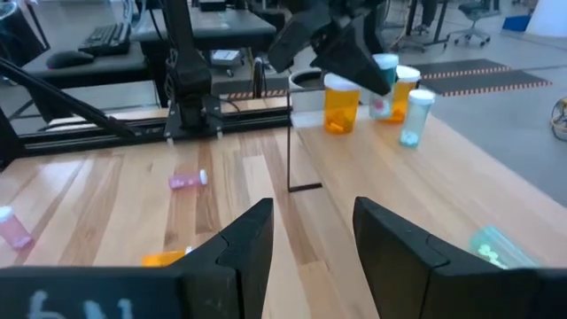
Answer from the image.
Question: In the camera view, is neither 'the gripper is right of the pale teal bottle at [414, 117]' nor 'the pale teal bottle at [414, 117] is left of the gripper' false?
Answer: No.

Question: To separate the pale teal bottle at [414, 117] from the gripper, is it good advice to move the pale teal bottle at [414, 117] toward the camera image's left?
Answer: No.

